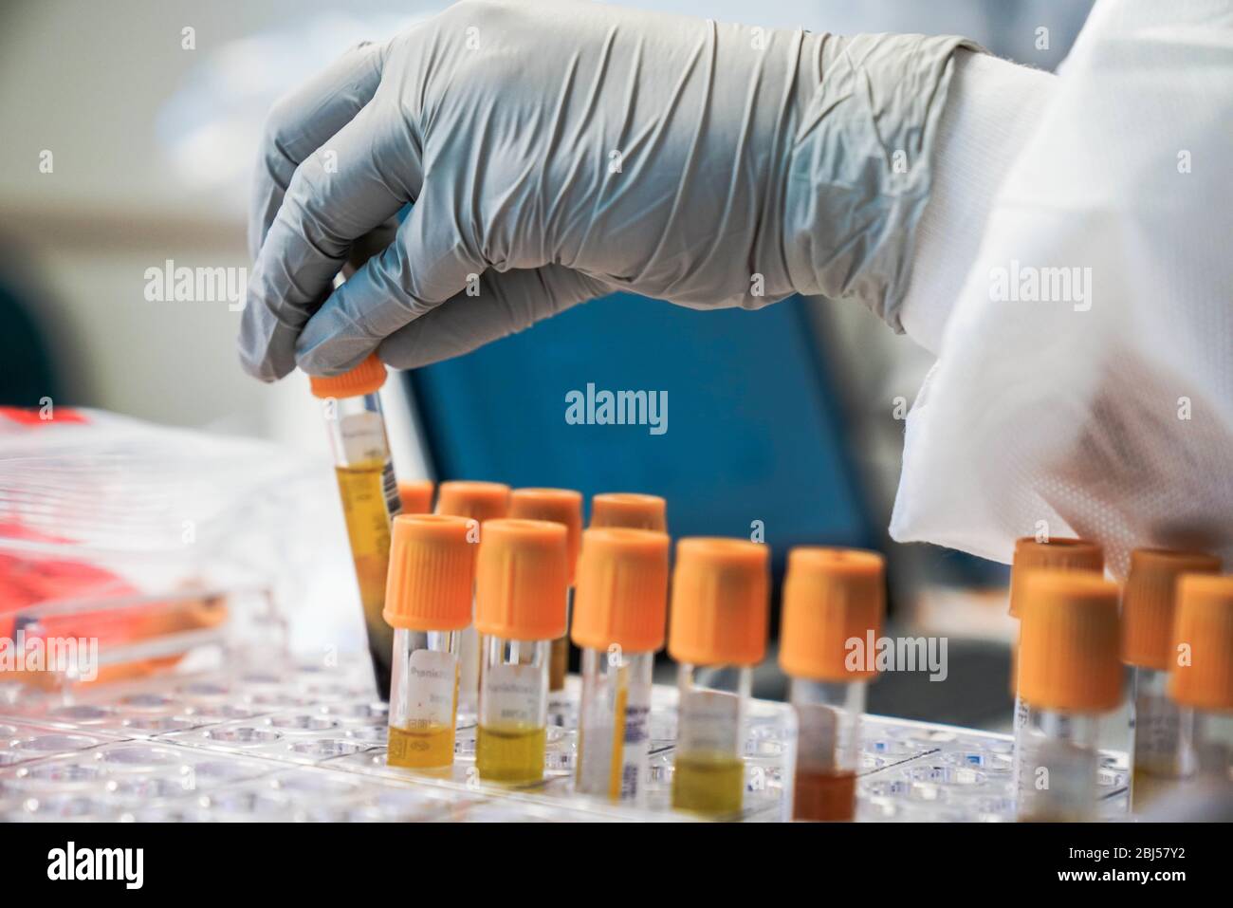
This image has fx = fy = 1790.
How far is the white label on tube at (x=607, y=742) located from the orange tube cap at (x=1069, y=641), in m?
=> That's roughly 0.084m.
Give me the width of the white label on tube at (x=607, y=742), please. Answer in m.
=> Looks like 0.012m.
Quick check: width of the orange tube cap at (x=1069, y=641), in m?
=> Close to 0.016m.
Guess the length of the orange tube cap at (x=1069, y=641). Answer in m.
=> I'd guess 0.023m.
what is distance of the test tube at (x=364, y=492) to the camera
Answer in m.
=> That's 0.389m.
